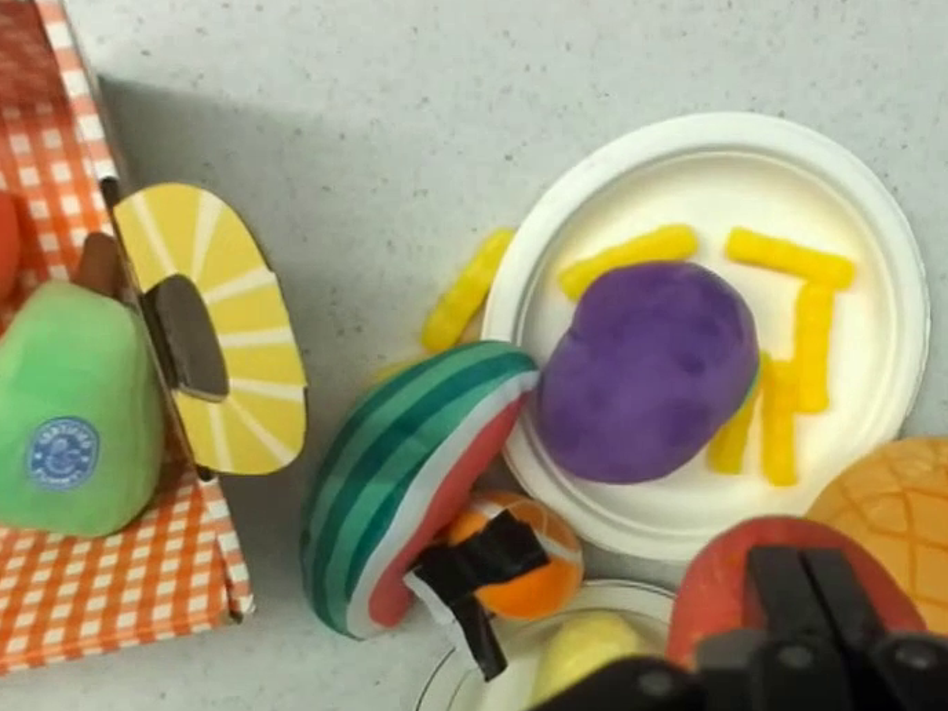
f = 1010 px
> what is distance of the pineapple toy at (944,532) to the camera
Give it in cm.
Its depth is about 35.7 cm.
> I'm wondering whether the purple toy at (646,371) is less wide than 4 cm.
No
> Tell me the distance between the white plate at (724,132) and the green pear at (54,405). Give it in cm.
About 23.4 cm apart.
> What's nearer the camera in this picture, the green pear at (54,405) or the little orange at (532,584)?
It looks like the green pear is nearer.
